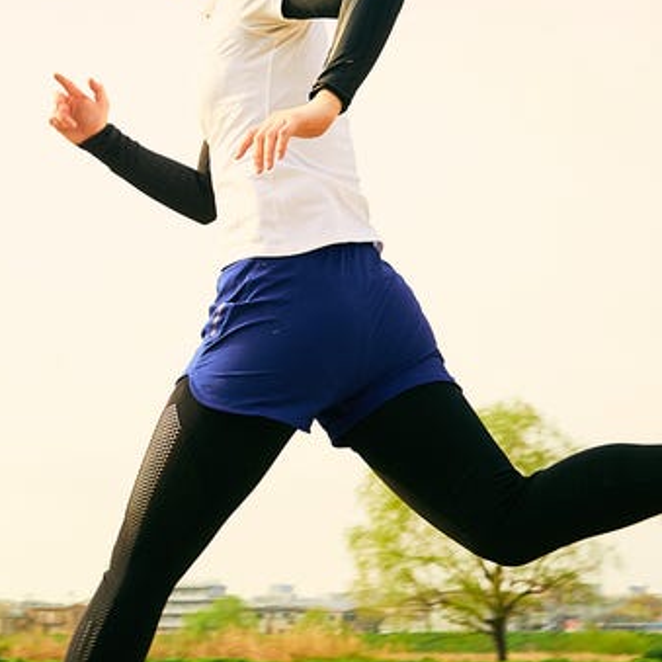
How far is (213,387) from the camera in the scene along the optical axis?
12.0ft

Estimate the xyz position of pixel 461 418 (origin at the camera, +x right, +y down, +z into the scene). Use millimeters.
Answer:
(344, 231, 3917)

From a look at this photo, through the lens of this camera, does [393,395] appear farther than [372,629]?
No

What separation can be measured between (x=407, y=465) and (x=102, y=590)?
33.3 inches

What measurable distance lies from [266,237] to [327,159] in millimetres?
263

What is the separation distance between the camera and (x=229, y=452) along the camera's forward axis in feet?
12.0

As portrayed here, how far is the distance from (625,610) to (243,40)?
41.6m

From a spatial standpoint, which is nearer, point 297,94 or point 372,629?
point 297,94

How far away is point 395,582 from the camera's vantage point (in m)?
44.1

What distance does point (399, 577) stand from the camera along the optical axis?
44.1 m

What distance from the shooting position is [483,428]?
3.93 m

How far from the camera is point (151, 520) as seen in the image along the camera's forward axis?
3.73m

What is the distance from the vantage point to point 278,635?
35.7 m

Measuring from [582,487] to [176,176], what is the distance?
61.4 inches

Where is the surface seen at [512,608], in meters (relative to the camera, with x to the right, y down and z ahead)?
(5.44, 8.30, 44.57)

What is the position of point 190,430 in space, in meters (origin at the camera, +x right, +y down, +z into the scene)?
(-0.35, 0.25, 3.68)

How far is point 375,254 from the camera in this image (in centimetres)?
387

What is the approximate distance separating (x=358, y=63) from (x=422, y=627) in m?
42.7

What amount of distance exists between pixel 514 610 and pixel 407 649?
5.81 meters

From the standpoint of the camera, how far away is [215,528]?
377 centimetres
